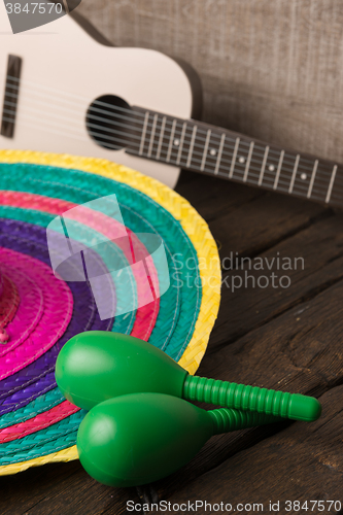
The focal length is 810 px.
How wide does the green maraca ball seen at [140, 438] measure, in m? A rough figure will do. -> Maybe 0.06 metres.
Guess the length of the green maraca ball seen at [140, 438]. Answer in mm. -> That's around 91 millimetres.
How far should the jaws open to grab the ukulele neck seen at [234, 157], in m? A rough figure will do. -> 0.05 metres
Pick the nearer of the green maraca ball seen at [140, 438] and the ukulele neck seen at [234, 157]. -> The green maraca ball, by the look of it.
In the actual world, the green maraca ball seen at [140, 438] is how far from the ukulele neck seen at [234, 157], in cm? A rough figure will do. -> That's roughly 39 centimetres.
